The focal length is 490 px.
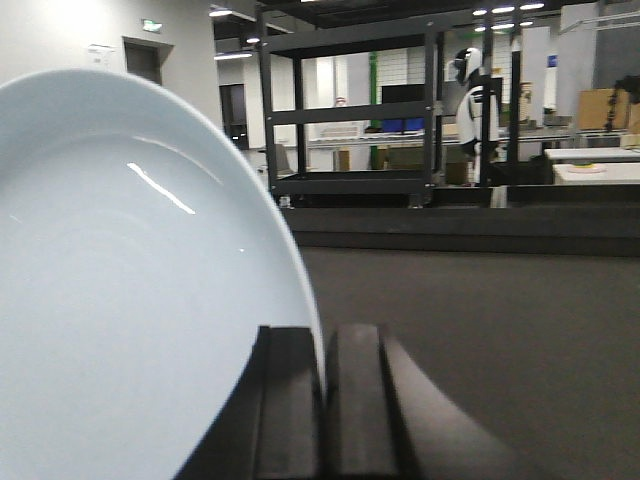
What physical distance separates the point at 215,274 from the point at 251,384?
69 millimetres

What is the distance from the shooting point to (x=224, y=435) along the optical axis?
76 millimetres

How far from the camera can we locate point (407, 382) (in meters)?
0.09

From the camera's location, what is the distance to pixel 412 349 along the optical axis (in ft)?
2.26

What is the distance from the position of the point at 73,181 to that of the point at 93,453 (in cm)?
8.6

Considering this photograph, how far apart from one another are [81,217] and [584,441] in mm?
508

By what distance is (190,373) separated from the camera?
153 mm

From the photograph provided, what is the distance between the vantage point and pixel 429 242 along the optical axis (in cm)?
106.2

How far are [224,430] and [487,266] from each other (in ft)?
3.27

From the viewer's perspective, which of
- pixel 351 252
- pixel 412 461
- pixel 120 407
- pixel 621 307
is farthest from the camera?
pixel 351 252

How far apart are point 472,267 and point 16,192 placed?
0.94 m

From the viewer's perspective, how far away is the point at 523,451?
0.48 metres

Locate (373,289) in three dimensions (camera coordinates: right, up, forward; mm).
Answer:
(102, -123, 921)

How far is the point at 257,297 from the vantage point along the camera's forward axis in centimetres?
15.0

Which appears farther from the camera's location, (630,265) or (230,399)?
(630,265)

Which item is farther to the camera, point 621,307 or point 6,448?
point 621,307

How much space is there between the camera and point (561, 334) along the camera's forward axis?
692 mm

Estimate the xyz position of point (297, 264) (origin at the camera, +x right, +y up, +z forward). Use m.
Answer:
(-0.006, -0.011, 0.138)

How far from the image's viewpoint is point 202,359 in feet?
0.50

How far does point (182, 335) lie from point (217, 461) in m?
0.09

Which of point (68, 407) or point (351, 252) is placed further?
point (351, 252)

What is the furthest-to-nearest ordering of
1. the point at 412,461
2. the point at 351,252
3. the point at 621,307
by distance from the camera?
1. the point at 351,252
2. the point at 621,307
3. the point at 412,461

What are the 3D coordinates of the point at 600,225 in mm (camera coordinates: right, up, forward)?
(534, -4, 941)
